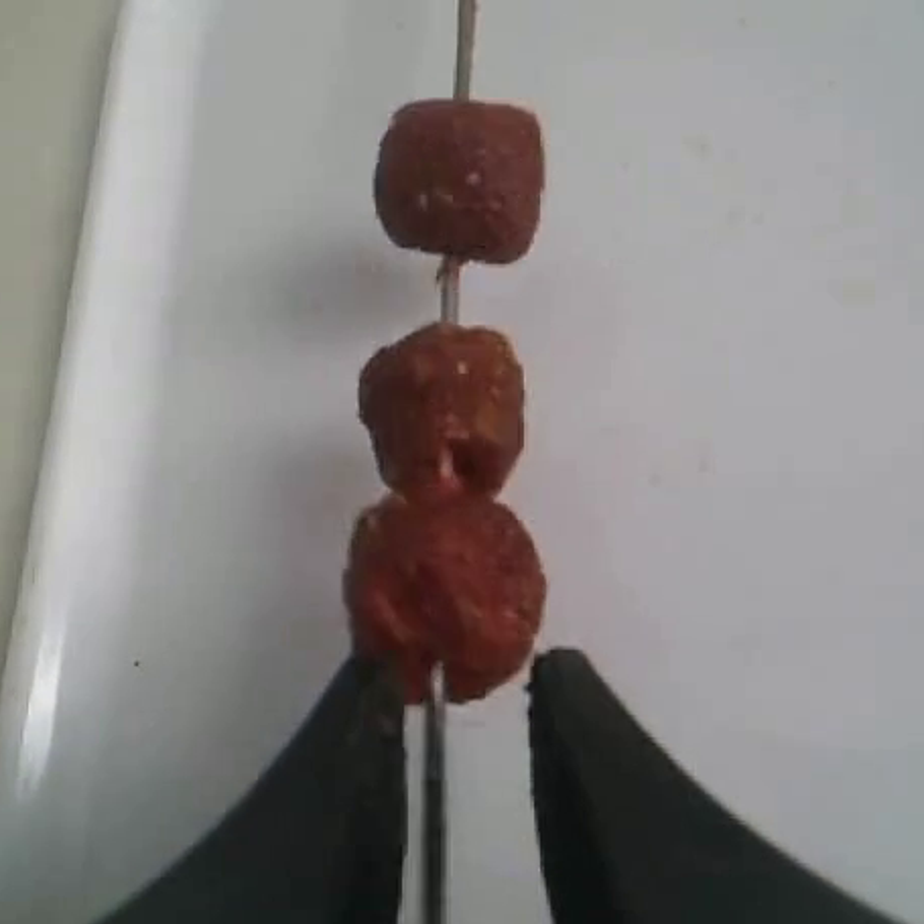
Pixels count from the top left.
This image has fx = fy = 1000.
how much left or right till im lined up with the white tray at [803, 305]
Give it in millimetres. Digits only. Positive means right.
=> 54
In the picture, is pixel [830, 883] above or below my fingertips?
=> Below
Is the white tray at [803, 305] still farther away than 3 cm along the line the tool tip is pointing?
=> Yes
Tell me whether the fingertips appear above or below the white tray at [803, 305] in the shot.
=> Below
